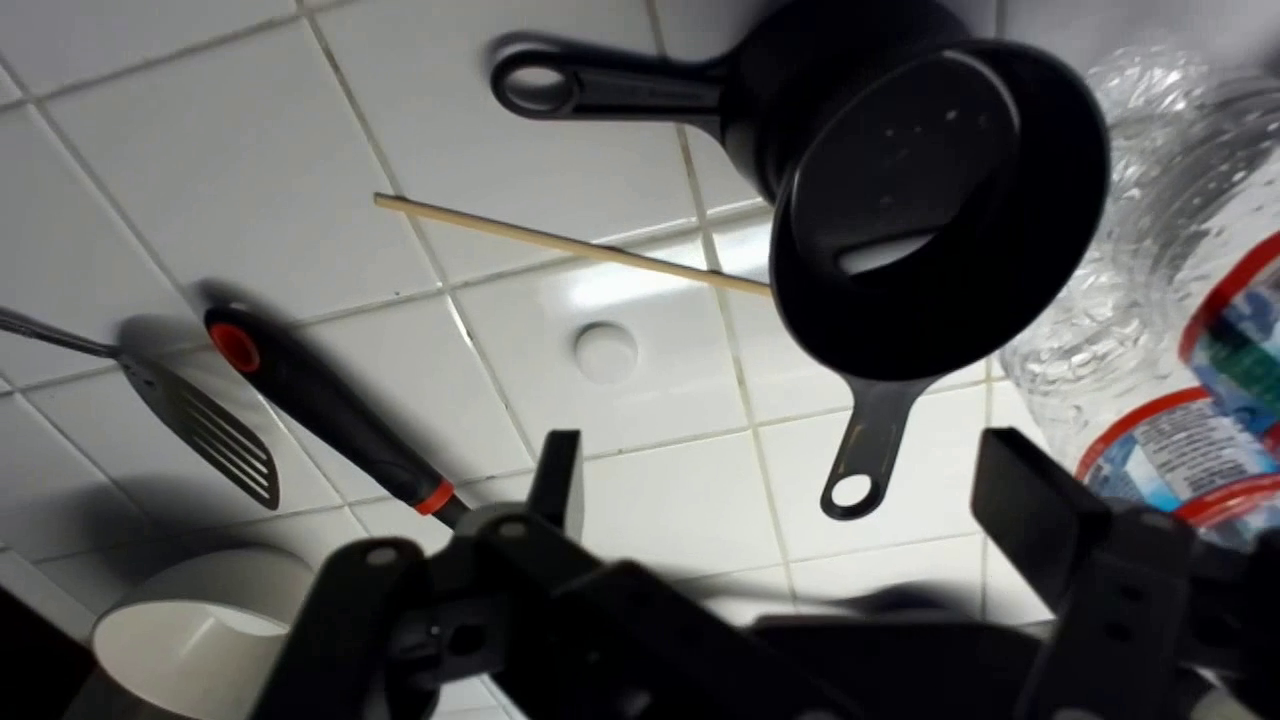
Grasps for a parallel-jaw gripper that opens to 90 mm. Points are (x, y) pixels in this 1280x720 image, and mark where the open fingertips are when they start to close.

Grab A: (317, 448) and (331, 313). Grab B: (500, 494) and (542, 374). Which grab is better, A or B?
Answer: A

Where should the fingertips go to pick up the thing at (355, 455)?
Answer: [[315, 443], [399, 375]]

